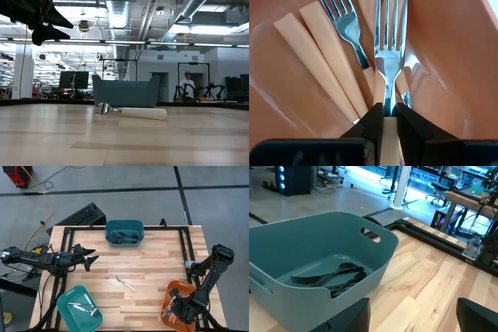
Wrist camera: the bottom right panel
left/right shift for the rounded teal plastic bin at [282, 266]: Left by 23.9 cm.
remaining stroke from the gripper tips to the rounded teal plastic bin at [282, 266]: 26.7 cm.
